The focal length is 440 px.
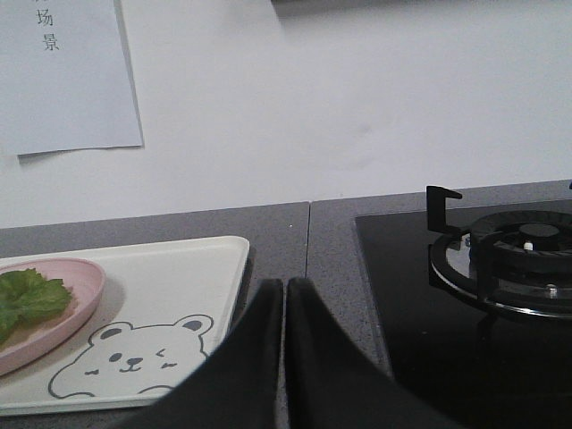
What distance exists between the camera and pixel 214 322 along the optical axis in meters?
0.386

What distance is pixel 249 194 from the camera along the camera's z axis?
0.704m

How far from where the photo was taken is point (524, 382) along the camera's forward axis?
0.277 meters

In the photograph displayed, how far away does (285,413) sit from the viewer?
279 millimetres

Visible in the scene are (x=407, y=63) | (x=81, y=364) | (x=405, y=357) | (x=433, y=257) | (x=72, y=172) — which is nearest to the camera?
(x=405, y=357)

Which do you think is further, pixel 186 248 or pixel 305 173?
pixel 305 173

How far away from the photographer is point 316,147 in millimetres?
677

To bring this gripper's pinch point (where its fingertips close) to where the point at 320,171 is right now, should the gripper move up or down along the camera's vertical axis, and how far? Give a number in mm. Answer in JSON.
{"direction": "up", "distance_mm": 72}

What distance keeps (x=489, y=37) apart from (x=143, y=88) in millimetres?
499

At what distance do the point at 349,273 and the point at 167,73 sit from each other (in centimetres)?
40.9

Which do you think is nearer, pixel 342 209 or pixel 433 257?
pixel 433 257

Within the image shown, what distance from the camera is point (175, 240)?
0.595m

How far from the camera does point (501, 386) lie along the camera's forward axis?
27.5 centimetres

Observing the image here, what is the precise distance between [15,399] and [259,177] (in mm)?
444

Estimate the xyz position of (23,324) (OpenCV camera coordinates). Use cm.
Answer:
(-23.5, 11.4, 39.8)

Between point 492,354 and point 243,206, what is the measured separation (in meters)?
0.465

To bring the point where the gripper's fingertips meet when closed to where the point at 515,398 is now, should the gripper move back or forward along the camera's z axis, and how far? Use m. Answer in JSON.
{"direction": "forward", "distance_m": 0.144}

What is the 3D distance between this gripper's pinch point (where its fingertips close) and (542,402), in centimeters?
22.1

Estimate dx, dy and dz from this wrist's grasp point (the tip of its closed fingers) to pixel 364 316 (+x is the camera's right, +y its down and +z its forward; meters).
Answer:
(0.064, 0.070, 0.253)

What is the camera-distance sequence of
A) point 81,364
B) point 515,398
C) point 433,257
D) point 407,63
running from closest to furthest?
point 515,398 < point 81,364 < point 433,257 < point 407,63

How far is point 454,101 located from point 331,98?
17.8cm

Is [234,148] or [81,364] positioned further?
[234,148]

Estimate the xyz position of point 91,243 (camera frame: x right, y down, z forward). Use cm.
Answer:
(-27.3, 6.4, 62.1)

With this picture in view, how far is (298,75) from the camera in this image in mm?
647

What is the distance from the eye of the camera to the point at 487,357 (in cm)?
30.2

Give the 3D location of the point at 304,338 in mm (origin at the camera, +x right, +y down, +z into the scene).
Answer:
(3, 27, 86)

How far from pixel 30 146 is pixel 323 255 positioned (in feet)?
1.634
